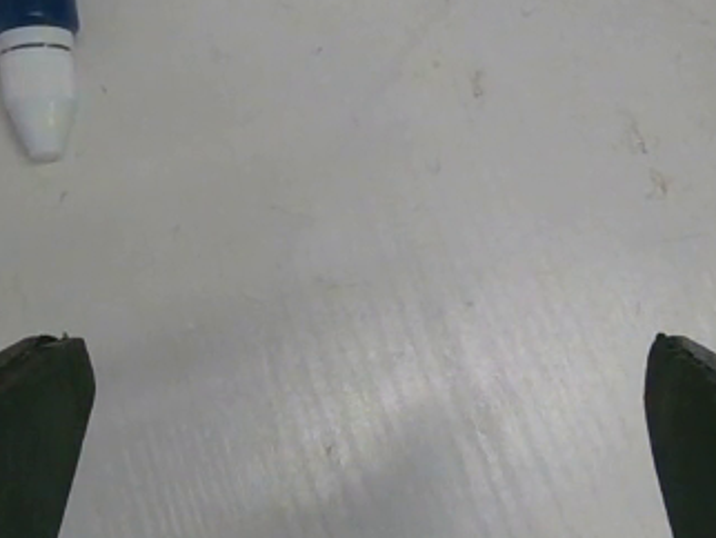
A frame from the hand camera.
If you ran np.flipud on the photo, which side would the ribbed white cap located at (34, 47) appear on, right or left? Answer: left
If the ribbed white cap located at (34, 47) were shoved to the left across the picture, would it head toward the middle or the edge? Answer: the edge
